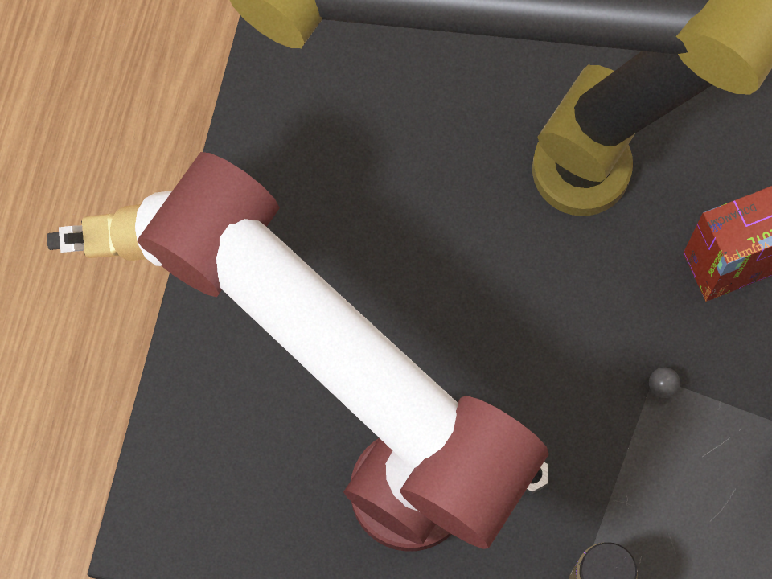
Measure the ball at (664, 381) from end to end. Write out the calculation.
Physical size ≈ 3.5 cm
Edges: (664, 367), (664, 397)
Size in the image = 397 - 367 = 30 px
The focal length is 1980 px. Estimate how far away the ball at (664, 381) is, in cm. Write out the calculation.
Depth = focal length * physical size / size in the image = 1980 * 3.5 / 30 = 231.0 cm
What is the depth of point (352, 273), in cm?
243.5
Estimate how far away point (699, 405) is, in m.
2.388
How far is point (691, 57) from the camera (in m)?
1.899
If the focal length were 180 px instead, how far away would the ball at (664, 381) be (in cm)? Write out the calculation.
Depth = focal length * physical size / size in the image = 180 * 3.5 / 30 = 21.0 cm
